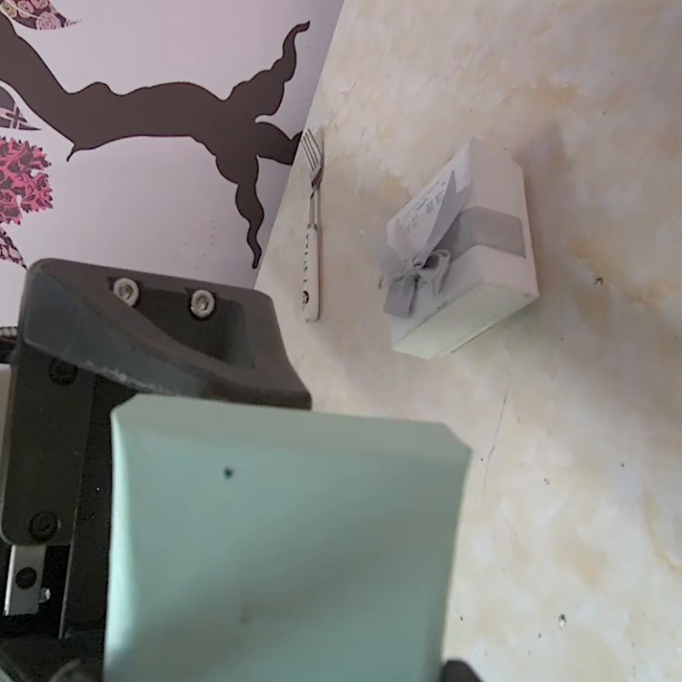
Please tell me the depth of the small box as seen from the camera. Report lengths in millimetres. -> 294
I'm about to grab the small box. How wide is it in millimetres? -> 65
